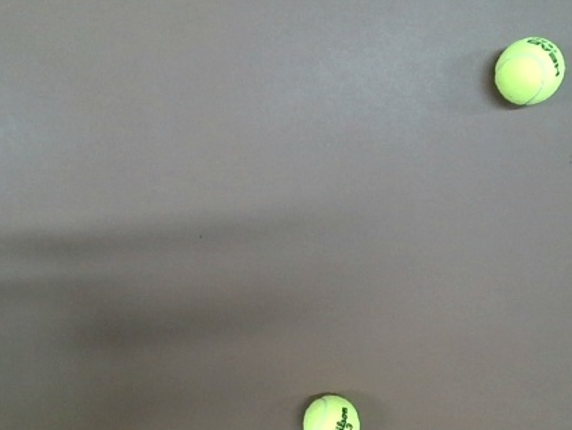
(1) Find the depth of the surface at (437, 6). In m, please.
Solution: 0.582 m
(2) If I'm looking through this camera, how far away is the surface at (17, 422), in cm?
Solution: 68.9 cm
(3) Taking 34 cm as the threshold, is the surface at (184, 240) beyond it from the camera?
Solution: yes
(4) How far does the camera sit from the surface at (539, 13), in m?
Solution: 0.577 m
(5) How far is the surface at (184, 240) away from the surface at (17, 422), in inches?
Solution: 13.5 in
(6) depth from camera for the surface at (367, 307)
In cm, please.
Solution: 63.8 cm
